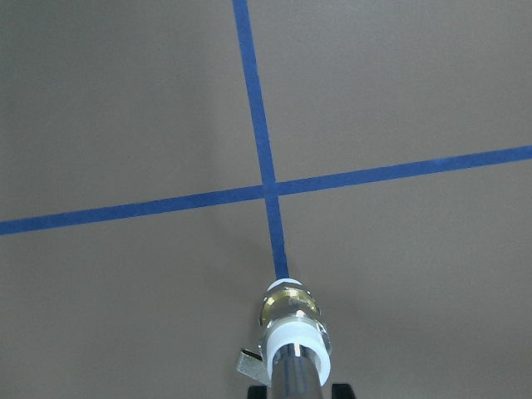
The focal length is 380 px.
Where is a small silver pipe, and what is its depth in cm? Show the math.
Position in the image: (294, 376)
Edges: (273, 371), (316, 371)
Span in the image = 316 − 273 = 43 px
Actual span ≈ 2.0 cm
Distance from the camera = focal length × actual span / span in the image = 380 × 2.0 / 43 = 17.7 cm
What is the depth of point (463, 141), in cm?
28.0
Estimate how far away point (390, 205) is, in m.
0.285
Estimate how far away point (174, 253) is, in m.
0.289
